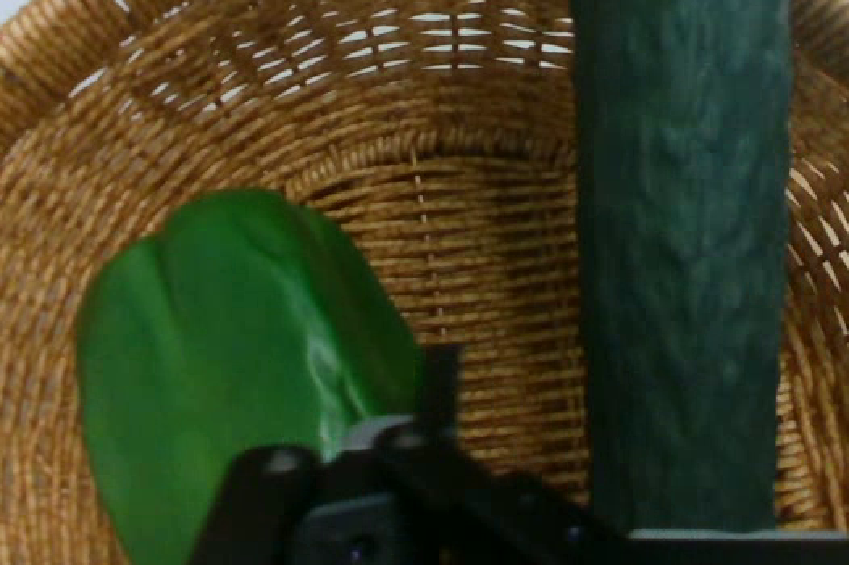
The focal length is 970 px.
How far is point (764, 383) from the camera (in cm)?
16.8
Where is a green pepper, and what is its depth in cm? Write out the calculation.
Location: (241, 330)
Opposite edges: (90, 462), (363, 258)
Apparent span = √((363 − 90)² + (462 − 258)²) = 341 px
True span ≈ 7.4 cm
Depth = focal length × true span ÷ apparent span = 970 × 7.4 ÷ 341 = 21.0 cm
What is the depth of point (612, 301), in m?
0.172
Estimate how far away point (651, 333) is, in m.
0.167
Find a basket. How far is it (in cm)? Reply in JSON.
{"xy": [341, 34], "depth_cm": 25.5}
